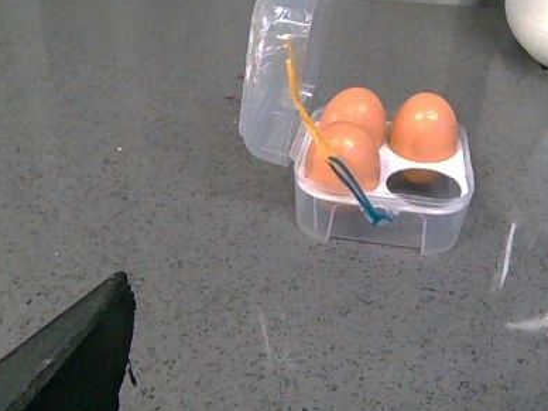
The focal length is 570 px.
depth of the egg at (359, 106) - 33 cm
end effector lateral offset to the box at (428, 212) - Right: 5 cm
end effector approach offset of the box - 17 cm
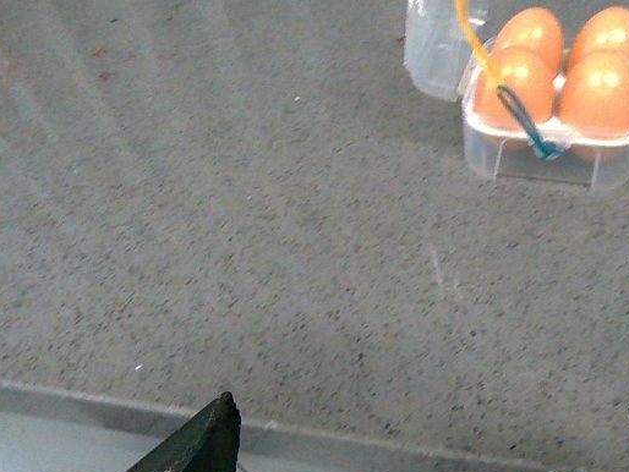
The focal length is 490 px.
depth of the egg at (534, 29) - 26 cm
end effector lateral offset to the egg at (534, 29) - Right: 7 cm
